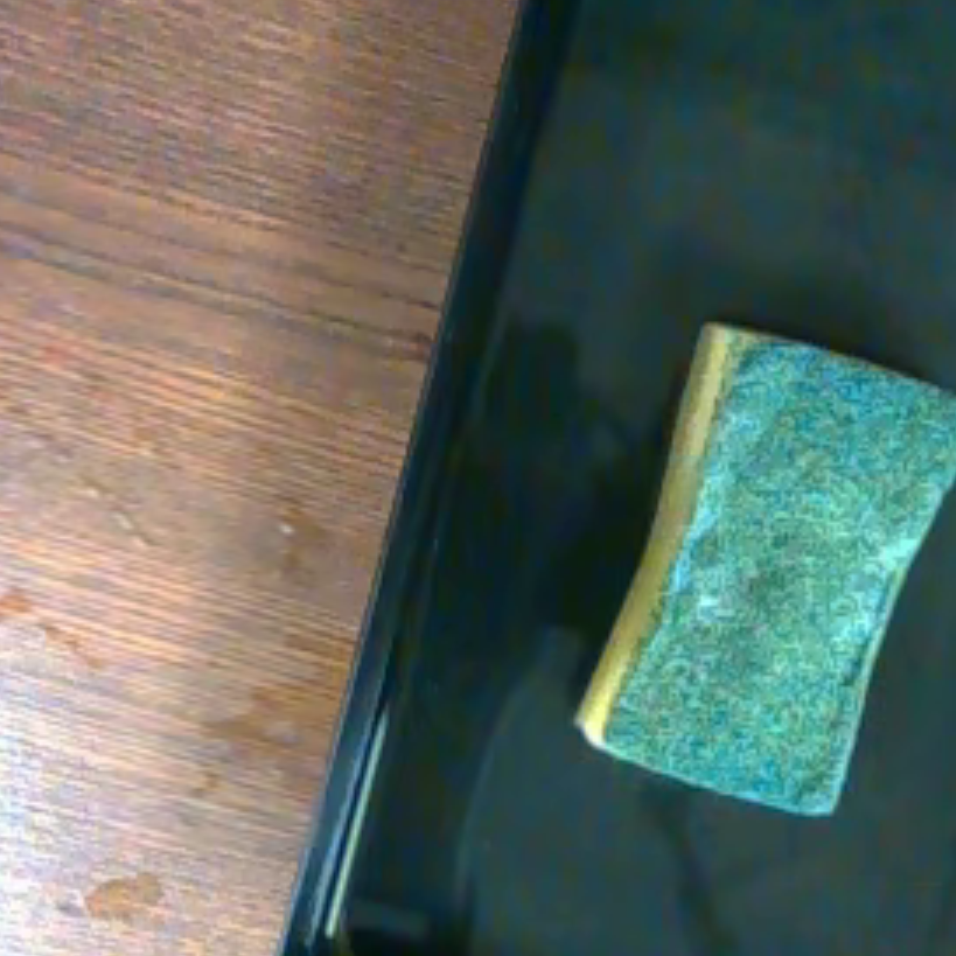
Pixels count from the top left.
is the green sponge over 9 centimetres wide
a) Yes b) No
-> b) No
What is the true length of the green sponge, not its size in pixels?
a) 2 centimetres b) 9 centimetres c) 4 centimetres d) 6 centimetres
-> b) 9 centimetres
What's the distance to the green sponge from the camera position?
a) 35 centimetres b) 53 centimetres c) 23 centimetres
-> c) 23 centimetres
